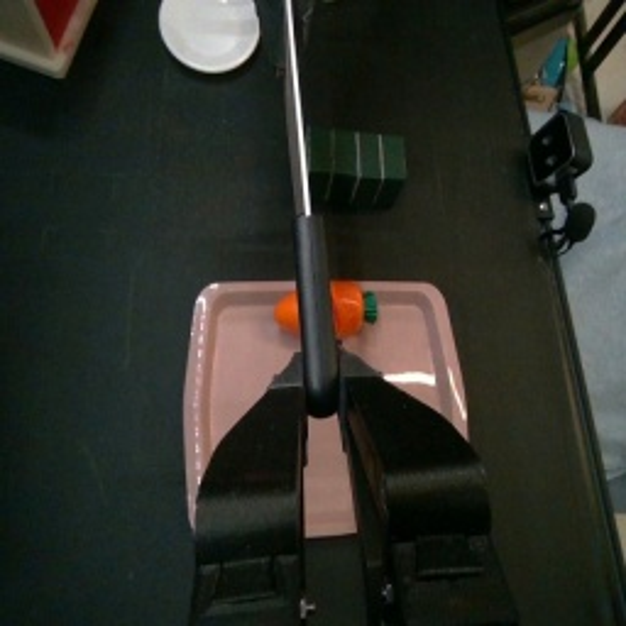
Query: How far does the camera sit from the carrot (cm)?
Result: 29.3 centimetres
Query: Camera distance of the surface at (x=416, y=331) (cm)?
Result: 32.6 centimetres
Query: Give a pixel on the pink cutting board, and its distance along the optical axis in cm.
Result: (x=233, y=392), 29.3 centimetres
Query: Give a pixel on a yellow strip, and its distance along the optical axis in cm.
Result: I can't find the yellow strip in this picture.
